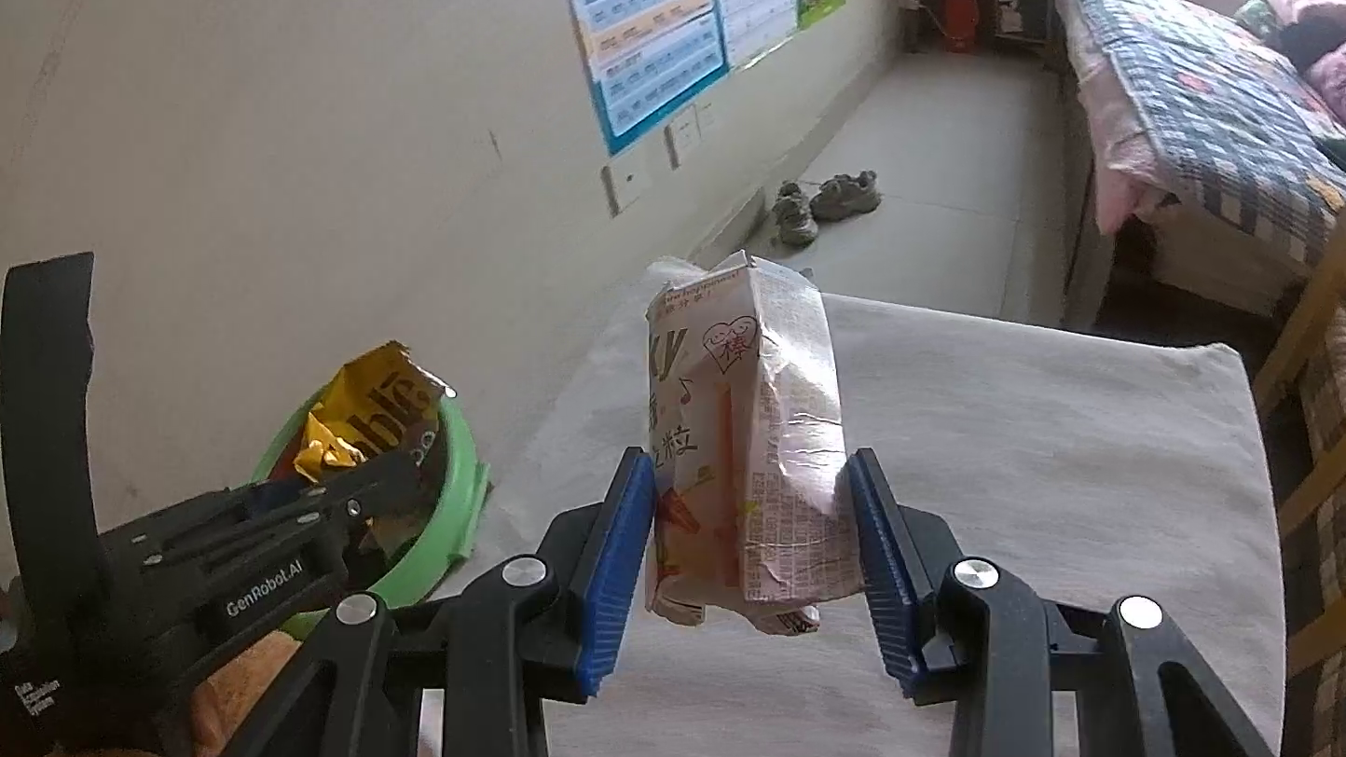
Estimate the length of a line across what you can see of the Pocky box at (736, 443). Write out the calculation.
Real size: about 4.3 cm
Endpoints: (649, 443), (845, 444)
Size in pixels = sqrt((845 - 649)^2 + (444 - 443)^2) = 196 px
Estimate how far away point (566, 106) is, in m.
0.74
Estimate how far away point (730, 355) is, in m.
0.12
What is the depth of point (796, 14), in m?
1.30
